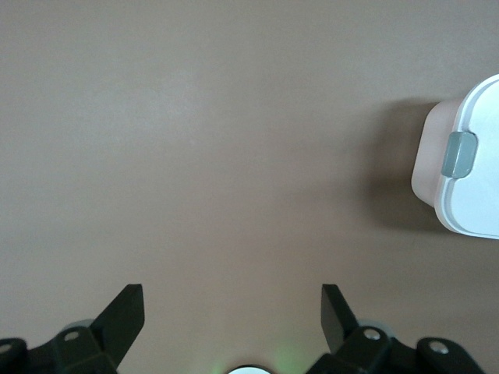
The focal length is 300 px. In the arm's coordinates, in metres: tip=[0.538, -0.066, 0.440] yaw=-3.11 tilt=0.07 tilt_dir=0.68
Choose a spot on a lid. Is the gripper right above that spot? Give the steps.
Lid: at (466, 200)
Spot straight below the gripper: (259, 192)
Offset right in the image: about 0.308 m
Offset up in the image: about 0.006 m, ignoring height (the point only appears below the landing spot because of the viewpoint)
Image right, in the arm's axes = (cos(yaw), sin(yaw)) = (cos(-3.11), sin(-3.11)) = (-1.000, -0.032)
Image up, in the arm's axes = (-sin(yaw), cos(yaw)) = (0.032, -1.000)
Move = offset right * image right + offset up * image up = 0.308 * (-1.000, -0.032) + 0.006 * (0.032, -1.000) = (-0.308, -0.016) m
Target = tip + move = (0.538, -0.066) + (-0.308, -0.016) = (0.230, -0.082) m
Length of the move = sqrt((-0.308)^2 + (-0.016)^2) = 0.308 m
Lined up (within 0.02 m)? 0.308 >= 0.02, so no
